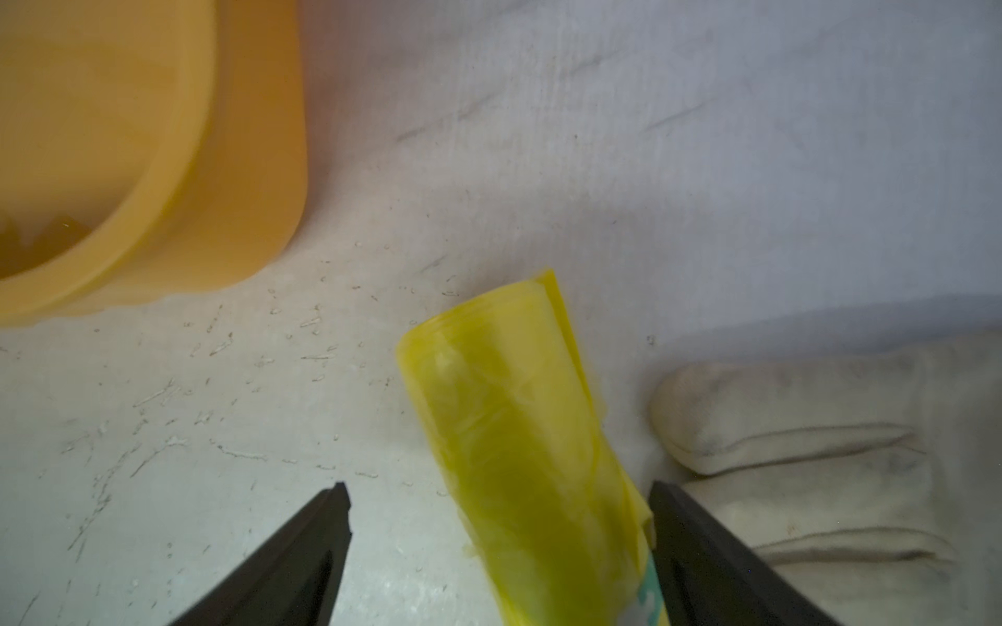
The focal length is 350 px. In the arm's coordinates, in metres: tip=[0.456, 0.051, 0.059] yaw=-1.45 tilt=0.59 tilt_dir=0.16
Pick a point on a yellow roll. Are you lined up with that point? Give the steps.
Yellow roll: at (503, 413)
Going straight down, the gripper lands at: (497, 506)
Offset right in the picture ≈ 0.002 m
Offset up in the picture ≈ 0.024 m
Picture right, in the arm's axes = (cos(yaw), sin(yaw)) = (cos(-1.45), sin(-1.45)) = (0.121, -0.993)
Picture up, in the arm's axes = (-sin(yaw), cos(yaw)) = (0.993, 0.121)
Move = offset right × picture right + offset up × picture up = 0.002 × (0.121, -0.993) + 0.024 × (0.993, 0.121) = (0.024, 0.001) m
New position = tip + move = (0.456, 0.051) + (0.024, 0.001) = (0.480, 0.052) m
Length of the move = √(0.024² + 0.001²) = 0.024 m
Lined up (within 0.02 m)? 0.024 ≥ 0.02, so no
